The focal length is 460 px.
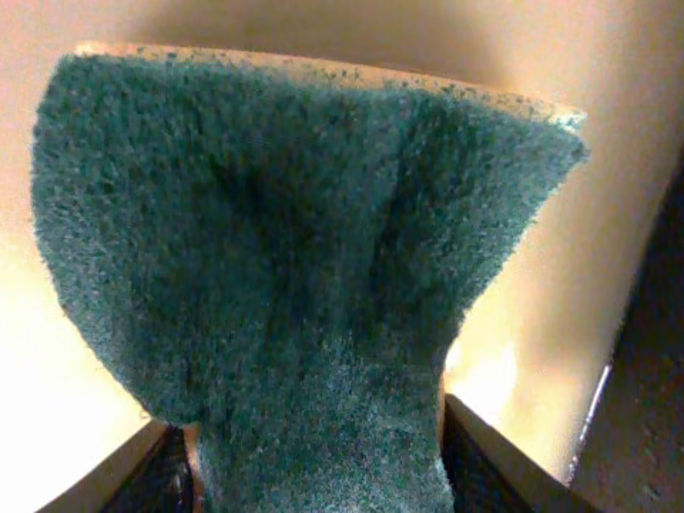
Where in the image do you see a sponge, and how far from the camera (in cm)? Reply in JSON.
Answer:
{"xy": [288, 257], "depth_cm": 6.5}

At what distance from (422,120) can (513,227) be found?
0.76 inches

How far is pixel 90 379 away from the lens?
96 millimetres

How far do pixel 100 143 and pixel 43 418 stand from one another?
75 millimetres

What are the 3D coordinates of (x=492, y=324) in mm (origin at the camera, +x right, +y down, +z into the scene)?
(32, 15, 101)

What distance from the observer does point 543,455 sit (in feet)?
0.38

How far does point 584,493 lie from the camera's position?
0.375ft

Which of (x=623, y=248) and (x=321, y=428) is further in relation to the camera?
(x=623, y=248)

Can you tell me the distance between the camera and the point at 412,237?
2.55 inches

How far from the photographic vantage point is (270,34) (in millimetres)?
77

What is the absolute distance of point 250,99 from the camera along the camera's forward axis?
55 mm

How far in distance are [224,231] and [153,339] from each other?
19 mm

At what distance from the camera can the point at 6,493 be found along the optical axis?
0.342ft

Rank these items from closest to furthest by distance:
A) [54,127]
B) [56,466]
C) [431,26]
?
[54,127]
[431,26]
[56,466]

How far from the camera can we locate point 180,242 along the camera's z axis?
63 millimetres

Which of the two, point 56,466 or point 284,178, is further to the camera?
point 56,466

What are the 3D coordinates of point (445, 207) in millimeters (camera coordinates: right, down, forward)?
(14, -7, 63)

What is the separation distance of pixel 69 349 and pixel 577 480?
12.3cm
